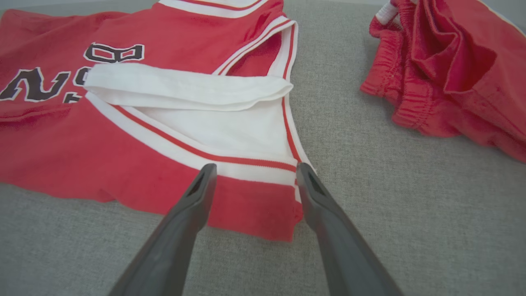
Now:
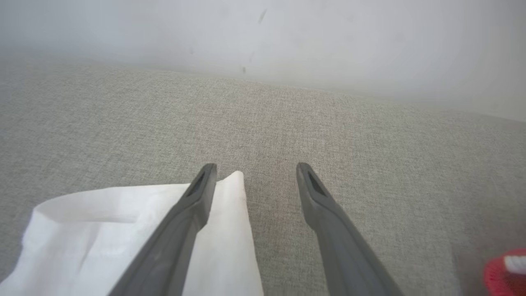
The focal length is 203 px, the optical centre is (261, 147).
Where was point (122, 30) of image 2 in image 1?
out of view
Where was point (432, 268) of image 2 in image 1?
[342, 32]
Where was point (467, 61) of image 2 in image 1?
out of view
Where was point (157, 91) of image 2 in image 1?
out of view
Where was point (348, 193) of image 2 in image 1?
[297, 12]
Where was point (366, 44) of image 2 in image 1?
out of view
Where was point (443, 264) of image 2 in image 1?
[349, 31]
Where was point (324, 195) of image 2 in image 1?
on the gripper
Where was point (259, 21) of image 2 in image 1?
out of view
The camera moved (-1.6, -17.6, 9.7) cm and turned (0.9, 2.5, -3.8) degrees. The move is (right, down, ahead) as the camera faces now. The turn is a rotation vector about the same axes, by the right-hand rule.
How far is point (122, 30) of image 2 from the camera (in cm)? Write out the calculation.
In image 1: out of view, so can't triangulate
Depth ≈ 30.3 cm
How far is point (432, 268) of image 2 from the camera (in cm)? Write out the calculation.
In image 1: (342, 32)
Lens distortion: too large to triangulate
Depth ≈ 10.9 cm
